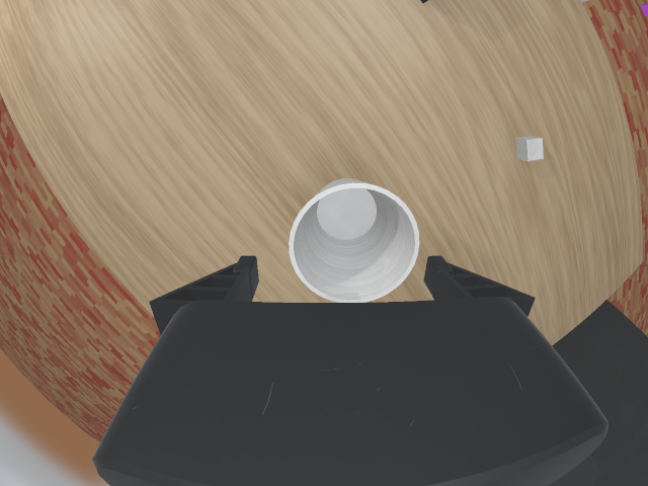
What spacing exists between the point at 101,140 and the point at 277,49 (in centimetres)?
19.4

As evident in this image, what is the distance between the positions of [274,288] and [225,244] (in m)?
0.065

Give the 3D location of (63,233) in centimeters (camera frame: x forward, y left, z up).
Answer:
(124.0, 152.7, 5.6)

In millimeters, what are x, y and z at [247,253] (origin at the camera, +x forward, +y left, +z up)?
(270, 72, -10)

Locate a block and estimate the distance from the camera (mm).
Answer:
(530, 148), 206 mm

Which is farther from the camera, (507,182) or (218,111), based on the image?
(507,182)

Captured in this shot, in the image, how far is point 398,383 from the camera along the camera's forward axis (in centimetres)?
6.1

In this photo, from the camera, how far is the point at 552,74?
0.633ft

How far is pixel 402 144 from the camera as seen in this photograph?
229 mm

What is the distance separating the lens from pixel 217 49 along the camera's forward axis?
0.196 metres

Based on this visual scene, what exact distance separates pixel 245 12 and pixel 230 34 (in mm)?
23

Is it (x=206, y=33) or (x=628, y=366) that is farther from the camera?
(x=628, y=366)

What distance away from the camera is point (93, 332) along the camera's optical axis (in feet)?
5.019

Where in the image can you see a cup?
(353, 242)

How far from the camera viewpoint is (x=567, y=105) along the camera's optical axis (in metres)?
0.204

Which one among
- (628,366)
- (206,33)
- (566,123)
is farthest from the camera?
(628,366)

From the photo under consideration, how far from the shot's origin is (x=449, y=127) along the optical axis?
8.74 inches

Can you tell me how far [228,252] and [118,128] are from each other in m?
0.167

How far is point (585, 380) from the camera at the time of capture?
0.370 meters
